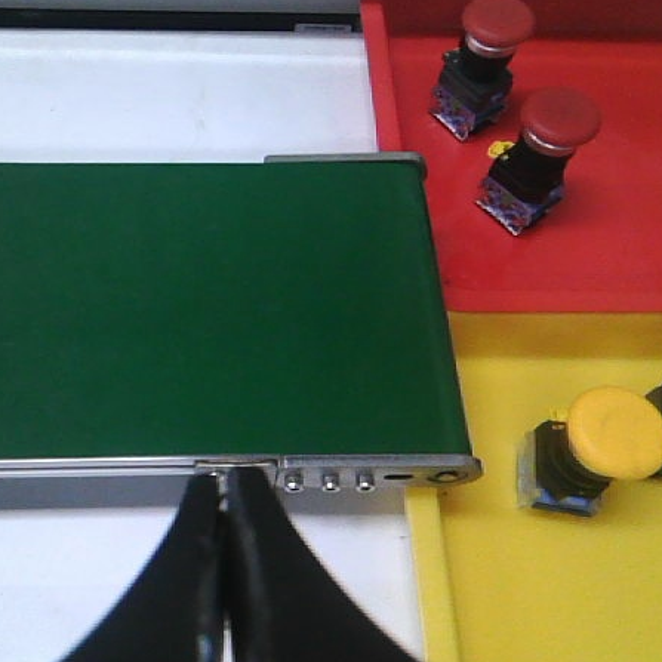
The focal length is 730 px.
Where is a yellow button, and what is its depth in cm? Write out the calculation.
Location: (618, 434)
Edge pixels: (618, 388), (618, 477)
Size in the image = 477 - 388 = 89 px
Actual size ~ 3.6 cm
Distance from the camera = focal length * actual size / size in the image = 730 * 3.6 / 89 = 29.5 cm
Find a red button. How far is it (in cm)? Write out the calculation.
Location: (496, 19)
Edge pixels: (462, 21), (533, 21)
Size in the image = 533 - 462 = 71 px
Actual size ~ 3.6 cm
Distance from the camera = focal length * actual size / size in the image = 730 * 3.6 / 71 = 37.0 cm
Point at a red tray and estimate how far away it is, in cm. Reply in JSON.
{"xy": [618, 249], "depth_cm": 41.1}
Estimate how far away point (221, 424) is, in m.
0.291
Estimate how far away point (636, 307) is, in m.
0.360
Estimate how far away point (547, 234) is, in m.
0.417
